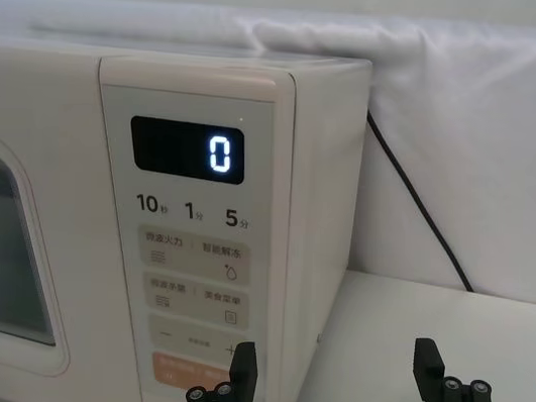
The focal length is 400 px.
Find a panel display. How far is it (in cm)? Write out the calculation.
Pixel: (201, 152)
Opposite edges: (184, 174), (191, 123)
Span in pixels = √((191 - 184)² + (174 - 123)²) = 51 px
Physical span ≈ 2.3 cm
Distance = focal length × physical span / span in pixels = 400 × 2.3 / 51 = 18.0 cm
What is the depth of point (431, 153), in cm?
43.7
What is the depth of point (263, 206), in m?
0.17
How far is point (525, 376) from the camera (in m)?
0.37
